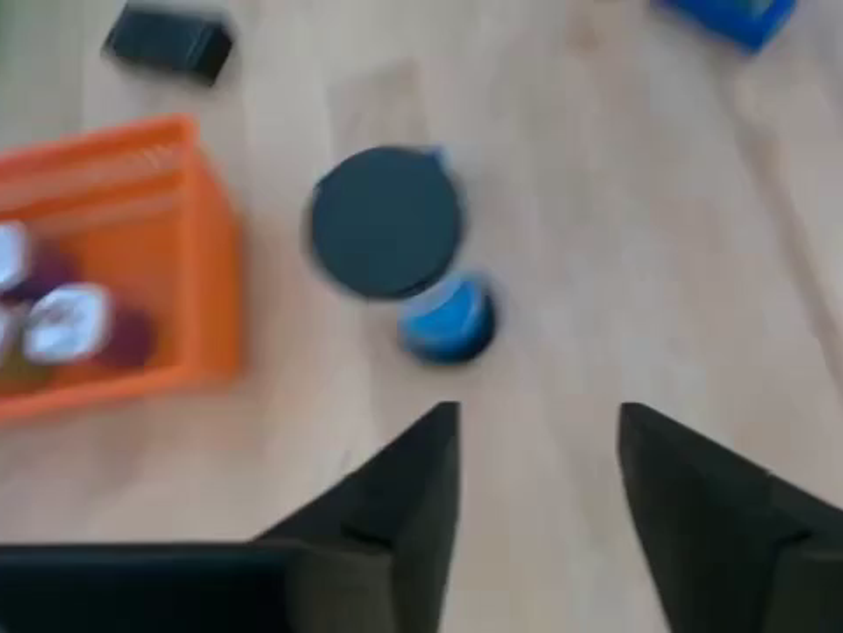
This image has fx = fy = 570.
- in my own camera frame should I move up or down so I'm pointing straight at the orange tray at 113,192
= up
- How much left-right adjustment before the fingers are lined up with the blue block at 749,27, in centimeters?
= right: 10.8
- Give the along-axis distance from the fingertip plane to the blue block at 749,27. In centimeters, please.
= 19.0
- If the hand keeps moving straight where it points, how far until the fingertips are level with the orange tray at 113,192, in centimeters?
= 16.3
- If I want the jaws centered on the blue block at 749,27 vertically in the wrist view, how far up or down do I go, in centimeters?
= up: 9.4
- How big is the sideways gap from the hand to the orange tray at 113,192, and which way, in centimeters?
= left: 17.9
